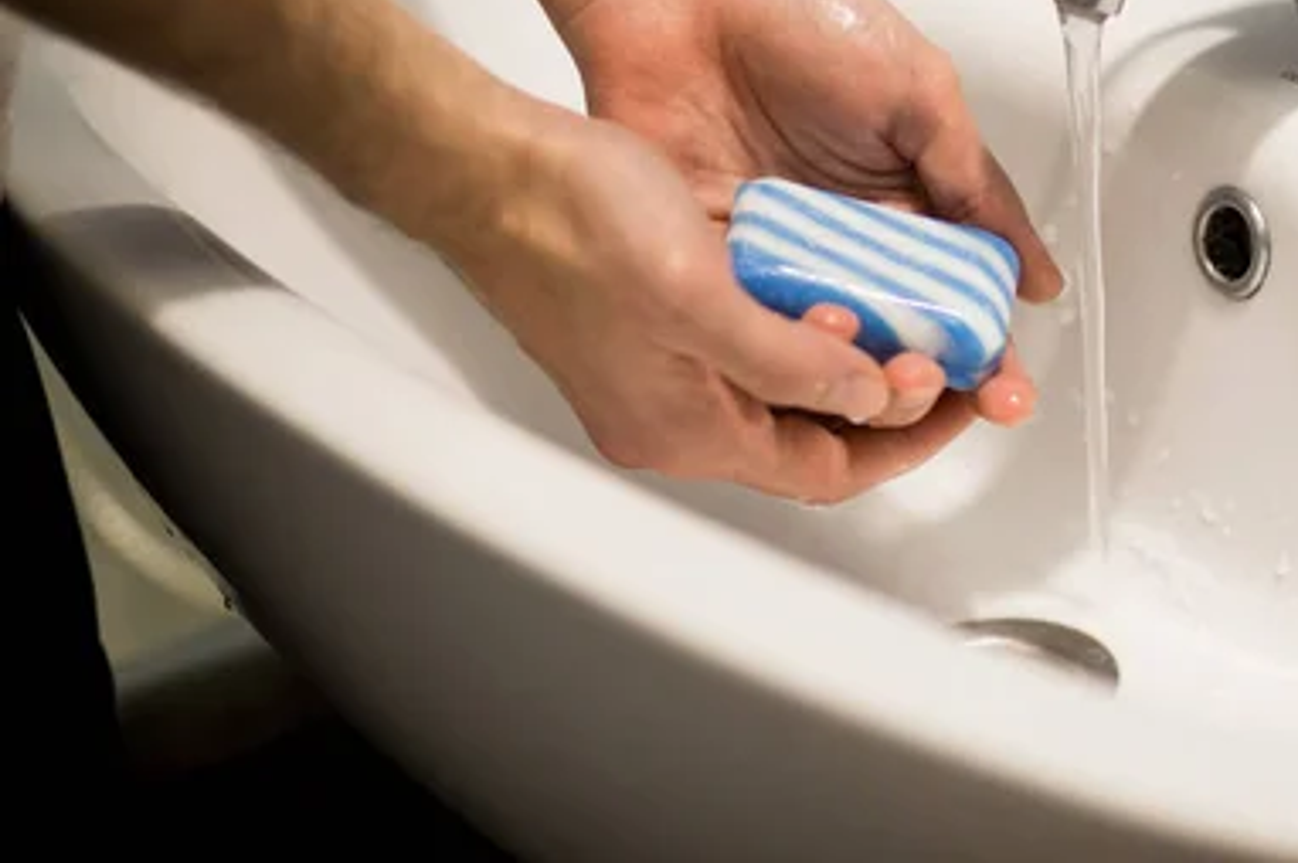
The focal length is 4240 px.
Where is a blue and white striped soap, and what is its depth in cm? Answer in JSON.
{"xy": [878, 273], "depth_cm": 119.9}
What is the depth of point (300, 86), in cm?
111.8
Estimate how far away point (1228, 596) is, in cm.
133.9
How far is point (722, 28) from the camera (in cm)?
131.3
